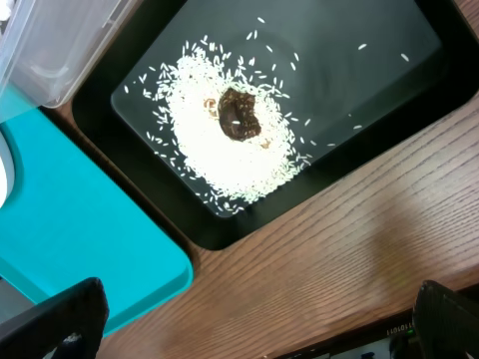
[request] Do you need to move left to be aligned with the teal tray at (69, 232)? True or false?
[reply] True
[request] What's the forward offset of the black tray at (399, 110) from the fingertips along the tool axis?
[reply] ~175 millimetres
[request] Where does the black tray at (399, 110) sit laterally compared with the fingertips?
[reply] Right 106 millimetres
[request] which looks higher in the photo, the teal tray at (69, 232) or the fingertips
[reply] The teal tray at (69, 232)
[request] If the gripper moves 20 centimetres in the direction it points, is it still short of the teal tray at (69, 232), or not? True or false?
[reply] True
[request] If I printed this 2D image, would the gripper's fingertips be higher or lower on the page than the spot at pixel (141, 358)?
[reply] Higher
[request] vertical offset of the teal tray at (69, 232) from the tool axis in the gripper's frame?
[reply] Down 163 millimetres
